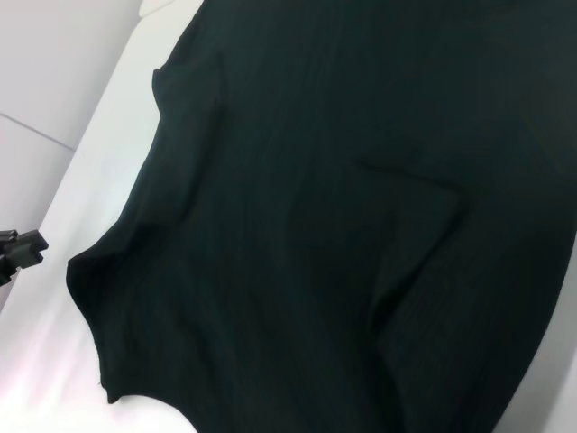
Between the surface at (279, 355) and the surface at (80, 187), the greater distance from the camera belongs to the surface at (80, 187).
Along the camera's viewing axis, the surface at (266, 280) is 16.1 inches out.
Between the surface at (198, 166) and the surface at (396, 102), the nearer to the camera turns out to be the surface at (396, 102).
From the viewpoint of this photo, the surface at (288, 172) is 16.4 inches away.
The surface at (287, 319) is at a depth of 15.0 inches.
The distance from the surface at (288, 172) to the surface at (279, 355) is 5.3 inches.
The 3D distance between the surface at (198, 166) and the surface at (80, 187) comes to 11.2 inches.
